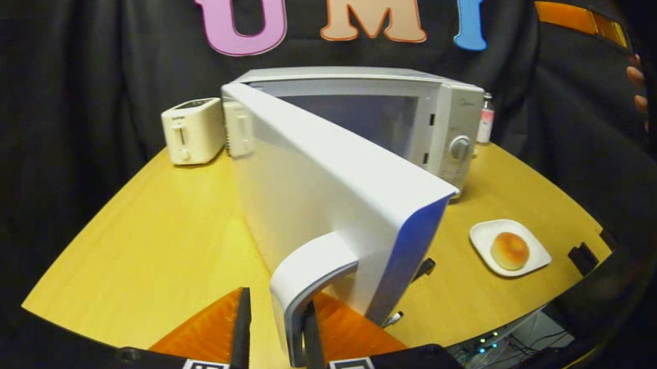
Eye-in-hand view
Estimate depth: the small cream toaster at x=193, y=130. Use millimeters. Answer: 558
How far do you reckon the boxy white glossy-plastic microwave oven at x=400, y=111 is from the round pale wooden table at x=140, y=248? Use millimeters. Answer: 514
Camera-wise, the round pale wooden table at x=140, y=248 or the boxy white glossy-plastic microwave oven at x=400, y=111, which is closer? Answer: round pale wooden table
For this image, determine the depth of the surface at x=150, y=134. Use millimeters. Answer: 813
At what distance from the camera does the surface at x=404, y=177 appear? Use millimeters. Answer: 105
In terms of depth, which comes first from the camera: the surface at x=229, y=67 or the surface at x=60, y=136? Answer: surface at x=60, y=136
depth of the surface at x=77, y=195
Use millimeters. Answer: 495
